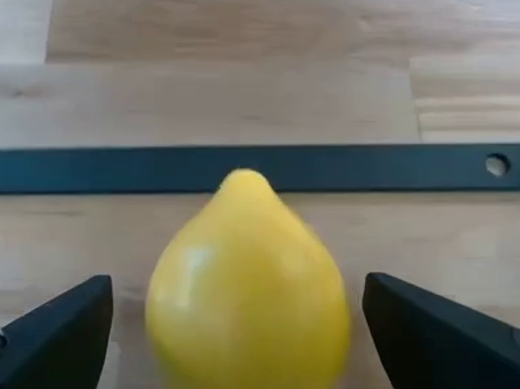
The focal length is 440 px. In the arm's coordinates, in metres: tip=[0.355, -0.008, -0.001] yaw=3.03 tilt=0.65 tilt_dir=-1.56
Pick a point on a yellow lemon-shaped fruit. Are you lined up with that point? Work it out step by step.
Yellow lemon-shaped fruit: pixel (247, 307)
Spot straight below the gripper: (249, 288)
Error right in the image ~ 0.000 m
Error up in the image ~ -0.007 m
Image right, in the arm's axes = (cos(yaw), sin(yaw)) = (cos(3.03), sin(3.03)) = (-0.994, 0.111)
Image up, in the arm's axes = (-sin(yaw), cos(yaw)) = (-0.111, -0.994)
Move = error right * image right + error up * image up = 0.000 * (-0.994, 0.111) + (-0.007) * (-0.111, -0.994) = (0.001, 0.007) m
Target = tip + move = (0.355, -0.008) + (0.001, 0.007) = (0.356, -0.001) m
Distance to move = sqrt(0.001**2 + 0.007**2) = 0.007 m
Lined up (within 0.02 m)? 0.007 < 0.02, so yes
